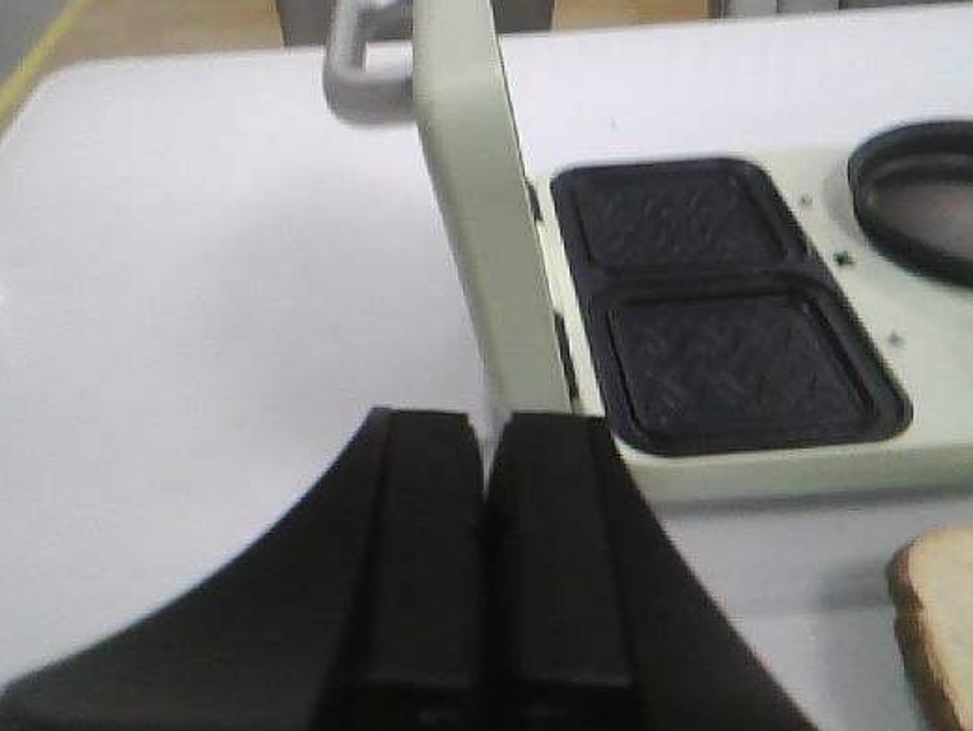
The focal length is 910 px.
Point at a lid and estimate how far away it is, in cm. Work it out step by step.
Location: (462, 100)
Edges: (431, 168), (520, 150)
Span in pixels = √((520 − 431)² + (168 − 150)²) = 91 px
Real span ≈ 3.0 cm
Depth = focal length × real span / span in pixels = 910 × 3.0 / 91 = 30.0 cm
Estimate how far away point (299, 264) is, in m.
0.629
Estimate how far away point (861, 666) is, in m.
0.389
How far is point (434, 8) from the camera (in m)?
0.346
